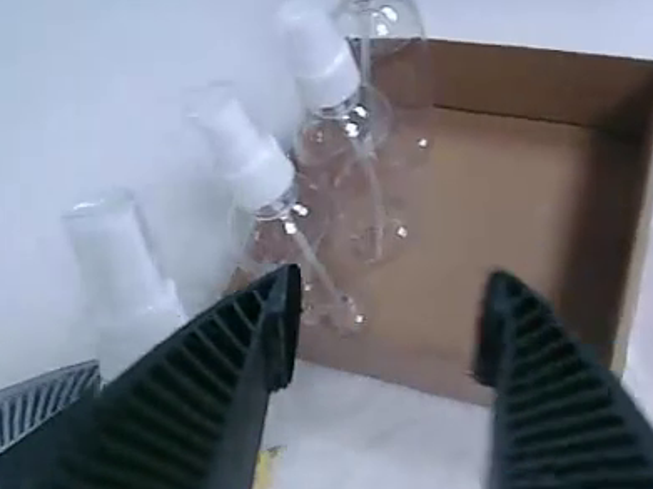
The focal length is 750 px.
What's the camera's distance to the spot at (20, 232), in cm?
The camera is 46.8 centimetres from the spot at (20, 232).
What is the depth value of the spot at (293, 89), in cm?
Maybe 49.3 centimetres.
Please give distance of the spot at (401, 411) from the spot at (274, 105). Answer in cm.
roughly 22.9 centimetres
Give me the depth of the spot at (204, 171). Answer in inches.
Its depth is about 18.4 inches.
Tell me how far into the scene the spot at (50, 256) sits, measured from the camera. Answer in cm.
It's about 45.2 centimetres away.
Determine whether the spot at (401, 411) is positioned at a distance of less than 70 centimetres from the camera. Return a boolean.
true
